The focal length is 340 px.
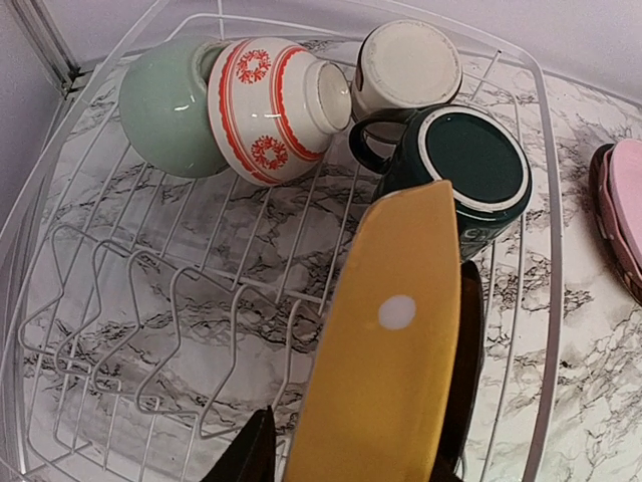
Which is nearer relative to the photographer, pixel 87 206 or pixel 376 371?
pixel 376 371

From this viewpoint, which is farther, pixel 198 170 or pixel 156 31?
pixel 156 31

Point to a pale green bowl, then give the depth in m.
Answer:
(166, 110), 0.191 m

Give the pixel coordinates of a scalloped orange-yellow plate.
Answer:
(386, 351)

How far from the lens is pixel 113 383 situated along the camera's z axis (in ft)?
0.71

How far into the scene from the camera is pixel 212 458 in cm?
20.6

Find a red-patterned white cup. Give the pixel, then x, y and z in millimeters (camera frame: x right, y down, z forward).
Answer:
(276, 110), at (-30, -82, 190)

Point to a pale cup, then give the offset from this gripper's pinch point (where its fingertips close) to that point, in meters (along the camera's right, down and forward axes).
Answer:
(406,65), offset (0.048, -0.166, 0.093)

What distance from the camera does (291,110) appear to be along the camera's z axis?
19.2cm

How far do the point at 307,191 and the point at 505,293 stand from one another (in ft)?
0.63

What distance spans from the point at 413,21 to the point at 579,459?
39.7 cm

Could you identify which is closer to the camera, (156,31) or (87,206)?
(87,206)

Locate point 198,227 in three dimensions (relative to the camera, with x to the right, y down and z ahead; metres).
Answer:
(-0.105, -0.017, 0.262)

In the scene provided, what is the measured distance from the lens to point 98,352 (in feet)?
0.73

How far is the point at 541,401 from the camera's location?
5.23 inches

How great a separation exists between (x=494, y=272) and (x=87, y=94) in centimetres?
33.7

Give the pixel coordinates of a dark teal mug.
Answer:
(471, 166)

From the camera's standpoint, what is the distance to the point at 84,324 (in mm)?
227

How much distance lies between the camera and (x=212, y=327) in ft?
0.78

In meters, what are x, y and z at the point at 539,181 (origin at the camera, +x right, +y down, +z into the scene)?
(0.227, -0.071, 0.309)

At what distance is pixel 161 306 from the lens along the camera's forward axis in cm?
23.9

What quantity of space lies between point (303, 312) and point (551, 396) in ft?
0.57
